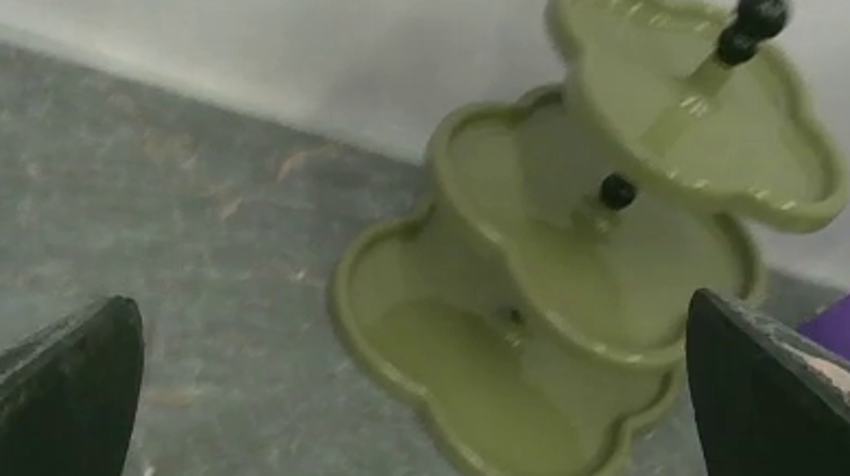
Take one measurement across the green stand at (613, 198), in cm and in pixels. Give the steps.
True size ≈ 34.0 cm
Endpoints: (426, 421), (781, 0)
Apparent size = √((781 - 426)² + (421 - 0)²) = 551 px
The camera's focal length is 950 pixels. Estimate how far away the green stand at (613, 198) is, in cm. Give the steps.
Depth = focal length · true size / apparent size = 950 · 34.0 / 551 = 58.6 cm
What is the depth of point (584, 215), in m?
0.613
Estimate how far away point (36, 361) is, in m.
0.113
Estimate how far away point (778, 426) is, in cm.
11.1
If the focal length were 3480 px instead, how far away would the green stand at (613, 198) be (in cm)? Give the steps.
Depth = focal length · true size / apparent size = 3480 · 34.0 / 551 = 214.7 cm
